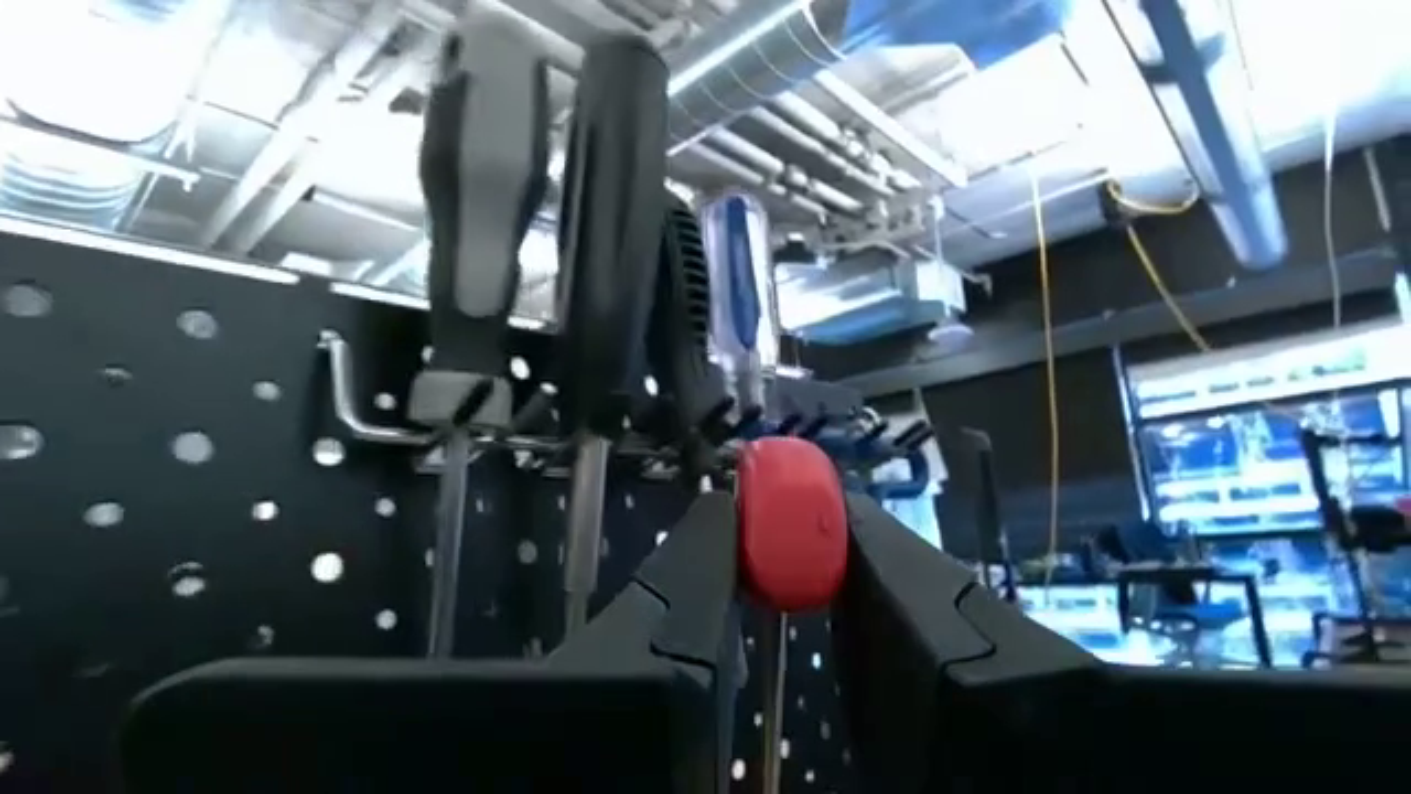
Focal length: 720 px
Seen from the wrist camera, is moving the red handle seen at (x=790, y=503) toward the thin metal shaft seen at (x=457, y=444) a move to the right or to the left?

Left.

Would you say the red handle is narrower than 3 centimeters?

Yes.

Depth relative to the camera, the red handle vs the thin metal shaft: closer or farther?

Closer.

